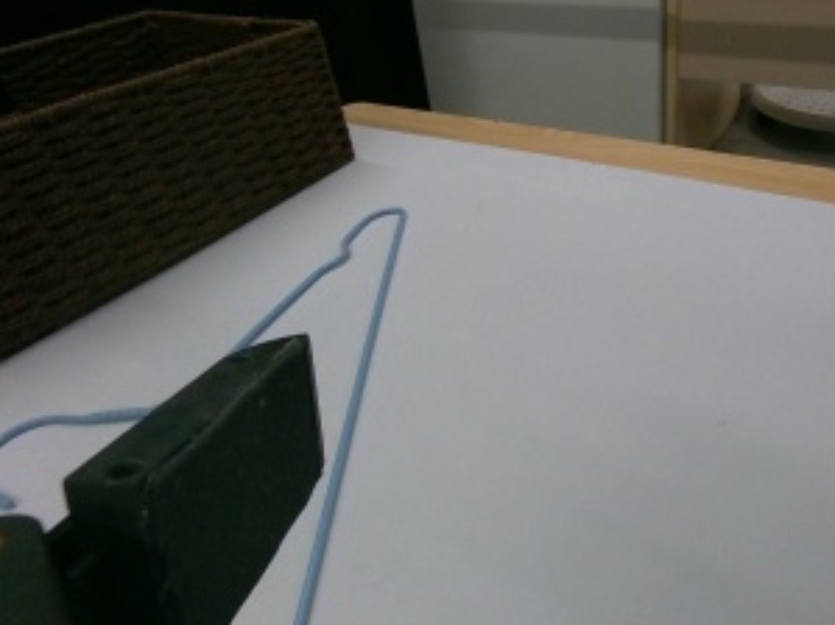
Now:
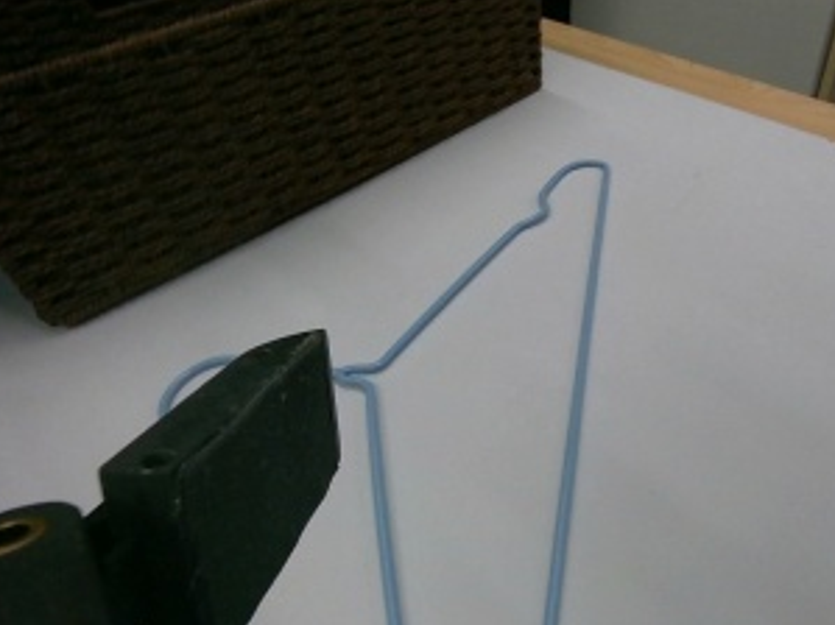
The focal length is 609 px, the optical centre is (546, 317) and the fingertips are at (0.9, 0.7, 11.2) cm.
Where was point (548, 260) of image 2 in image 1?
[345, 293]
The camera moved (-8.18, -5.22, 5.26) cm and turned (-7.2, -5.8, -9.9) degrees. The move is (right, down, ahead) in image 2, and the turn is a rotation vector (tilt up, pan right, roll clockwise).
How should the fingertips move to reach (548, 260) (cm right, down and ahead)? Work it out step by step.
Match in image 1: (345, 293)
Lens distortion: small
With the camera's turn undone = (345, 293) rotated by (7.2, 5.8, 9.9) degrees = (422, 189)
Parallax in x = 422 − 548 = -126 px
Pixels from centre = 422 − 546 = -124 px
Depth = (focal length × move right − pixels from centre × move ahead) ÷ parallax = (609 × (-8.18) − (-124) × 5.26) ÷ (-126) = (-4981.62 − (-652.24)) ÷ (-126) = -4329.38 ÷ (-126) = 34.4 cm
Right of the camera = (x − centre x) × depth ÷ focal length = (548 − 546) × 34.4 ÷ 609 = 0.1 cm
Down from the camera = (y − centre y) × depth ÷ focal length = (260 − 317) × 34.4 ÷ 609 = -3.2 cm
Offset = (right, down, depth) − fingertips = (0.1, -3.2, 34.4) − (0.9, 0.7, 11.2) = (-0.8, -3.9, 23.2) cm
Is that point where the fingertips would close? no
